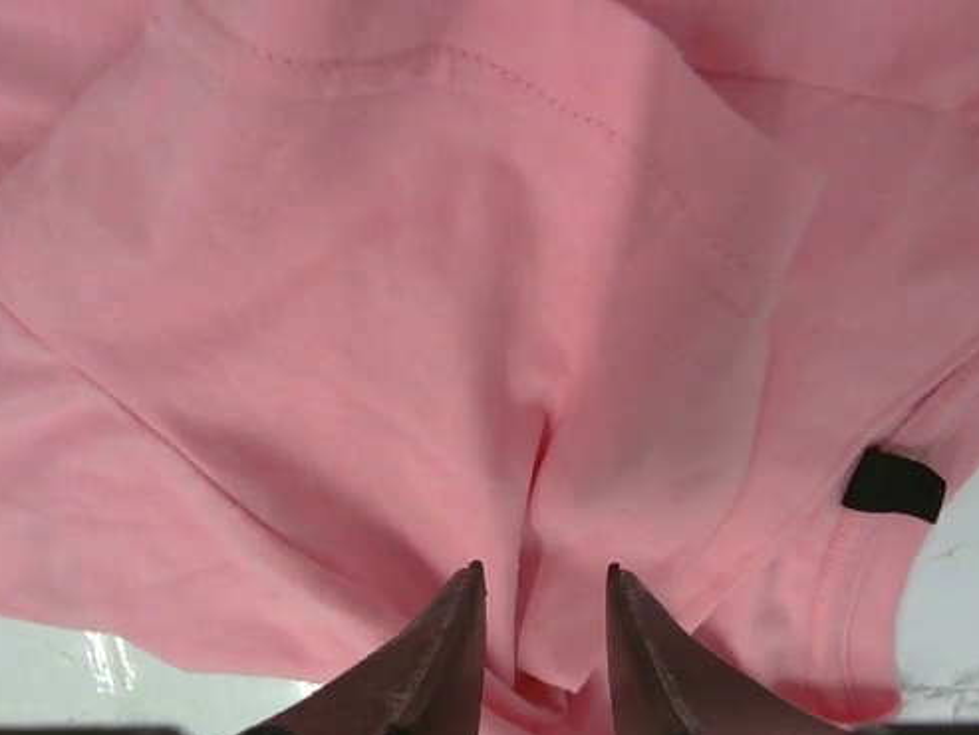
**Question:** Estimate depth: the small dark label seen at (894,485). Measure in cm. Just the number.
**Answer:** 17.7

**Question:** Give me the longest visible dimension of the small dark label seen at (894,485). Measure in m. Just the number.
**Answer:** 0.021

